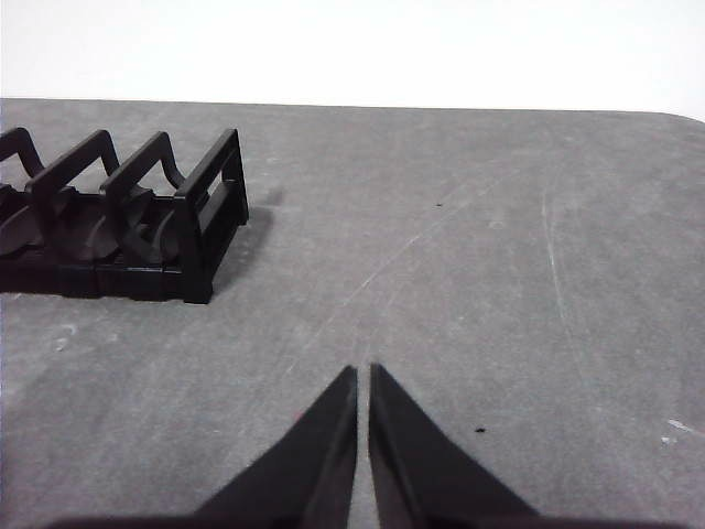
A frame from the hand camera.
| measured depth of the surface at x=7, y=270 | 32.4 cm |
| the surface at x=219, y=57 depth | 65.5 cm |
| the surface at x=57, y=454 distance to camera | 23.2 cm |
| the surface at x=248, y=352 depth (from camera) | 29.0 cm |
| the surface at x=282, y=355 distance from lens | 28.8 cm |
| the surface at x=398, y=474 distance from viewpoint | 8.1 cm |
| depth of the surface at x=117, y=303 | 32.5 cm |
